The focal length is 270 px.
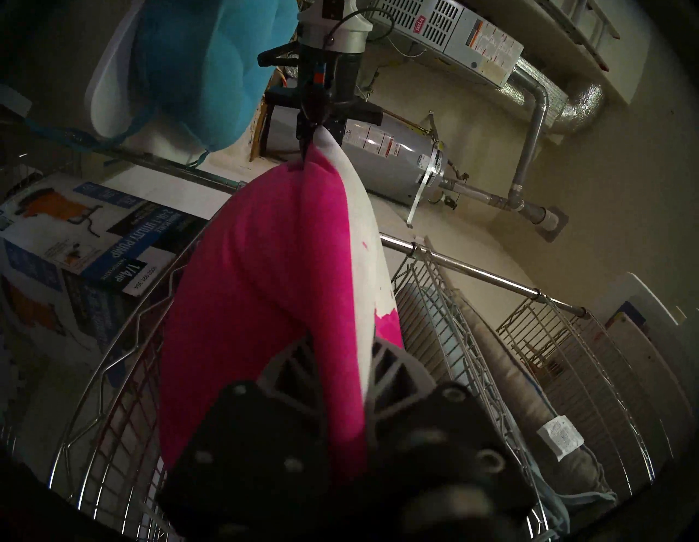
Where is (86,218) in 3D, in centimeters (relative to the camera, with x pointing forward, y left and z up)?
(30.8, 36.2, 6.3)

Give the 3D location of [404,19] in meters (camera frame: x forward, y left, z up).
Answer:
(1.372, -0.360, 1.485)

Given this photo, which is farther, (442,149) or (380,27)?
(442,149)

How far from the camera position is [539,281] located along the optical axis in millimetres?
2178

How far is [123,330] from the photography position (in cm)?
18.9

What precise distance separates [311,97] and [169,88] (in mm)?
209

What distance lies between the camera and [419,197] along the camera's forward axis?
6.988ft

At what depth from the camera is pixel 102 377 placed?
0.515 feet

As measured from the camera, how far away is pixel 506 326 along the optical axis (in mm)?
730

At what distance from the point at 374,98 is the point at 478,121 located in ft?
3.394

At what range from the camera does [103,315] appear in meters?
0.270

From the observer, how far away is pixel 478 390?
0.298 meters

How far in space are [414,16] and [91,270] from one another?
1998 millimetres

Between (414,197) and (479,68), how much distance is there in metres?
1.040

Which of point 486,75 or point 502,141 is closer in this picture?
point 486,75

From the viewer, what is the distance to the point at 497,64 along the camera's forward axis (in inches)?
58.98

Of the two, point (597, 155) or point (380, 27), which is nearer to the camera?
point (380, 27)
